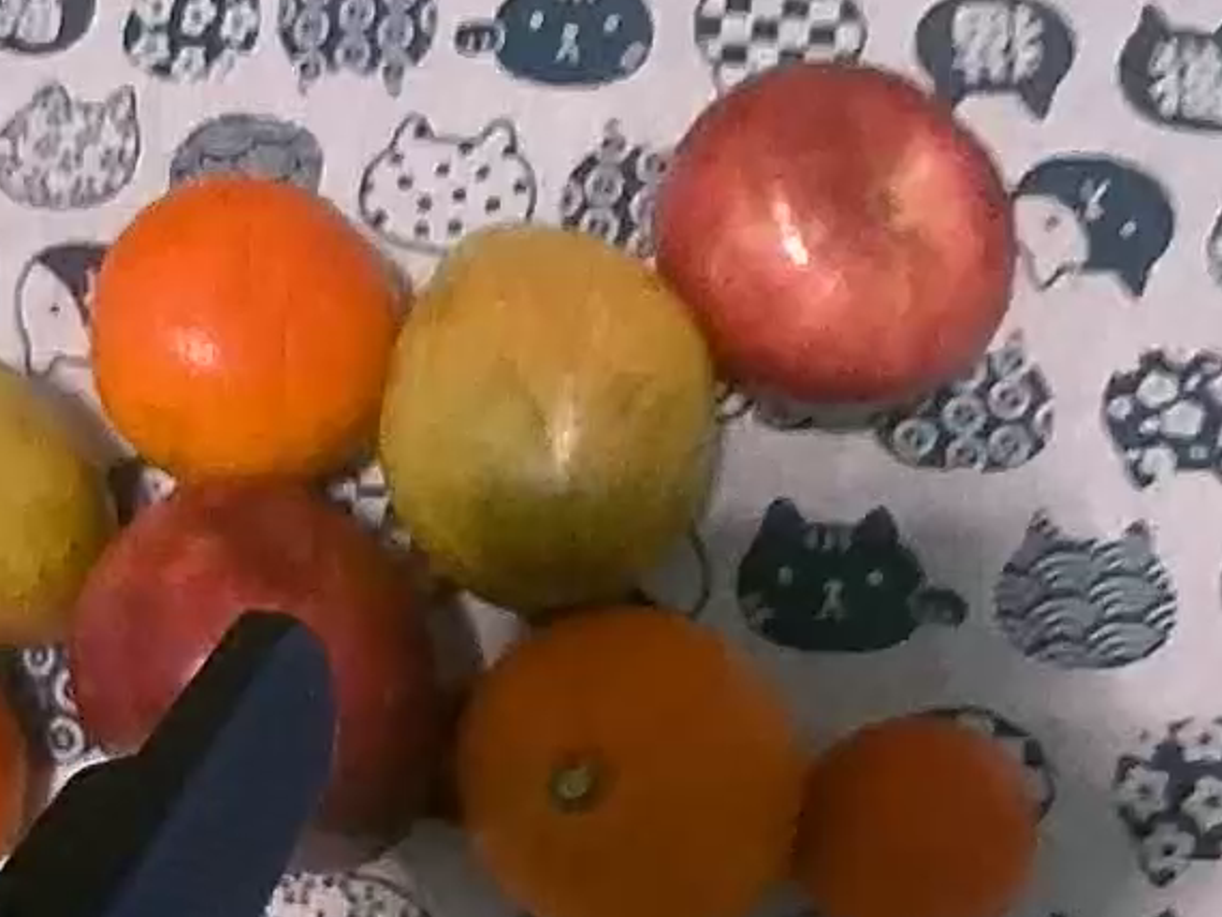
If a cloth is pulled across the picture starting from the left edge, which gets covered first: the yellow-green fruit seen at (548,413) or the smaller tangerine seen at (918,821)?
The yellow-green fruit.
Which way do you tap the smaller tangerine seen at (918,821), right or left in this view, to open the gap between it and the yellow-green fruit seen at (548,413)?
Right.
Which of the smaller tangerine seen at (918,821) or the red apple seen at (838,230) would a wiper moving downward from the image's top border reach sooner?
The red apple.
